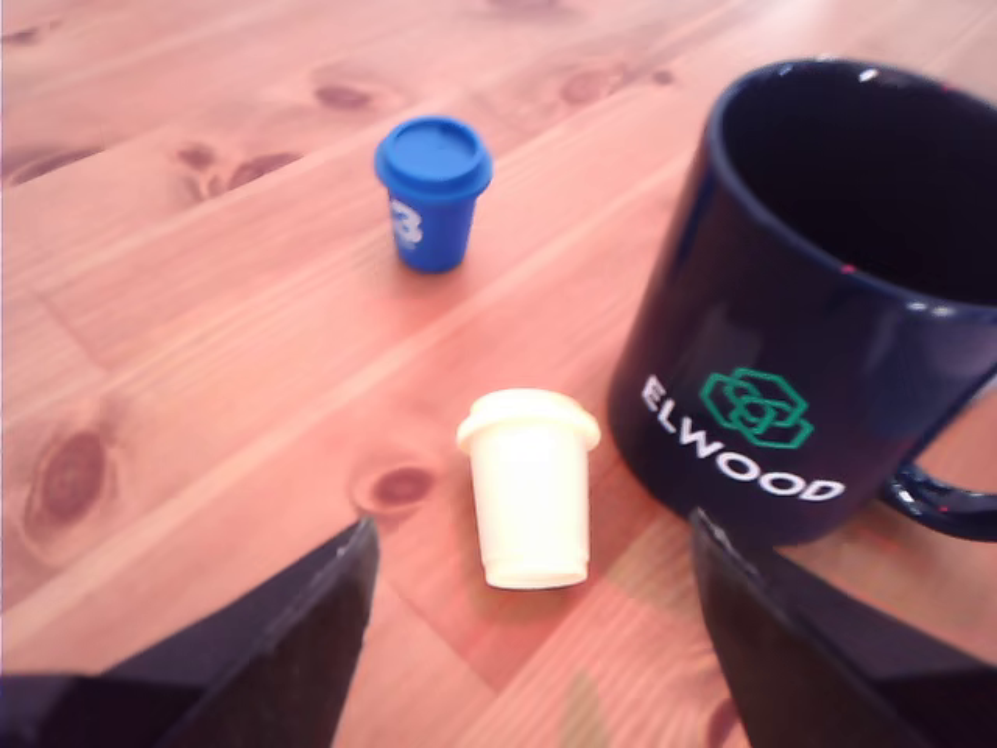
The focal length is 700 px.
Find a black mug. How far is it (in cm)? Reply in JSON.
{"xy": [815, 328], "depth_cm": 13.1}
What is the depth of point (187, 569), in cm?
17.3
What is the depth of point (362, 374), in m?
0.214
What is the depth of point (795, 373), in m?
0.141
